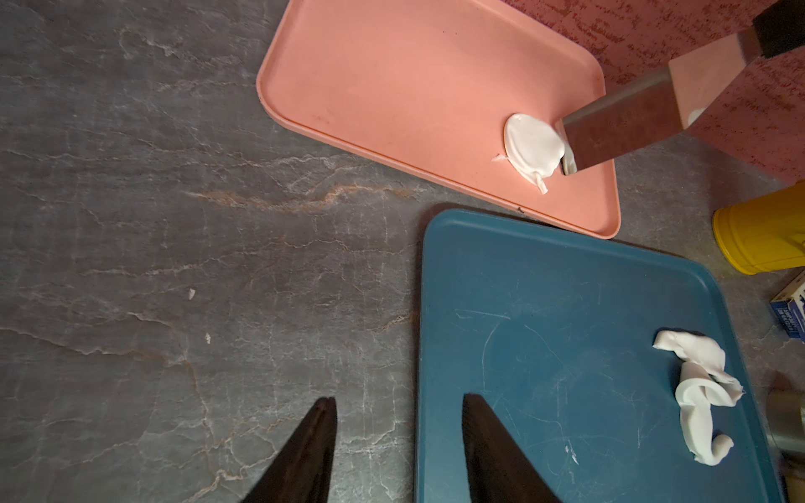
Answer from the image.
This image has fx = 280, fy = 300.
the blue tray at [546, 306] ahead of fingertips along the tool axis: 14.5 cm
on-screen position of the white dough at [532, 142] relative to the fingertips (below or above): Above
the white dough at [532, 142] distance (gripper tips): 30.8 cm
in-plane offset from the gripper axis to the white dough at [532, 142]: Right 14.8 cm, up 4.6 cm
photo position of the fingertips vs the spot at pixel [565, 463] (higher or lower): Higher
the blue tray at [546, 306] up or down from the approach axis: Down
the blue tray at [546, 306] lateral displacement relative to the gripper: Right 13.4 cm
